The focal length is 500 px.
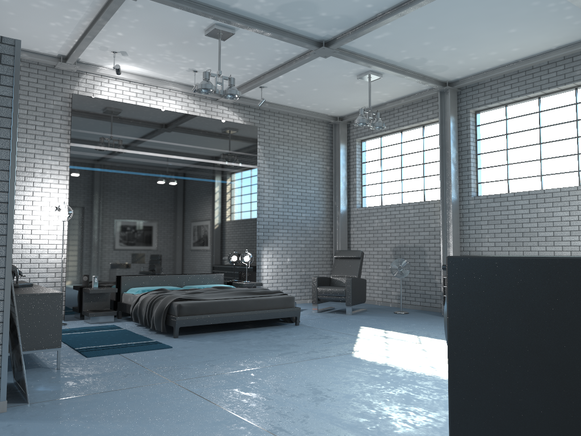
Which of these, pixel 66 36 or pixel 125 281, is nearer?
pixel 66 36

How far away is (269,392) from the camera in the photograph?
149 inches

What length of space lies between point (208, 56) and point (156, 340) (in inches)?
167

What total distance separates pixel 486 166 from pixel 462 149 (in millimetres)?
489

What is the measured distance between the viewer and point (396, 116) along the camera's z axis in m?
9.98

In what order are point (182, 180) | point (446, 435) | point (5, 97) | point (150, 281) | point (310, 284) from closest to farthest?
point (446, 435), point (5, 97), point (150, 281), point (182, 180), point (310, 284)

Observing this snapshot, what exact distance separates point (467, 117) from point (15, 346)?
7.58 meters

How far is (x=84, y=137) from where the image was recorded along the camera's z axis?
25.8 ft

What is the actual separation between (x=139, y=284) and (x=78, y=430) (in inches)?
209

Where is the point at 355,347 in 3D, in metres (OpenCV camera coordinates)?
(0.72, 1.44, 5.58)

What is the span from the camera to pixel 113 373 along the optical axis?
434 cm

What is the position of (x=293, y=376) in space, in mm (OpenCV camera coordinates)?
(26, 1343, 4262)

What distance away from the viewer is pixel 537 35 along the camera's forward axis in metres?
6.83

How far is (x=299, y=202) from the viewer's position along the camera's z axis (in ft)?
34.5

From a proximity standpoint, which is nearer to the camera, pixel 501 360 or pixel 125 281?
pixel 501 360

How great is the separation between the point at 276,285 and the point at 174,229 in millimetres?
2482

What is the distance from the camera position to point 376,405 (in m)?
3.48

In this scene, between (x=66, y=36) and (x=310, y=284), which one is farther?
(x=310, y=284)

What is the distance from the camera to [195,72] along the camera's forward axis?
8.22m

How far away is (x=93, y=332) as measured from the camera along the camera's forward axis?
650 cm

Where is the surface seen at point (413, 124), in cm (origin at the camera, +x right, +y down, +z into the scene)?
(235, -179, 963)

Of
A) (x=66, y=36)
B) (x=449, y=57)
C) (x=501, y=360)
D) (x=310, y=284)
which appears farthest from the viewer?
(x=310, y=284)

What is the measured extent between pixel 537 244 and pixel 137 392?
20.5ft
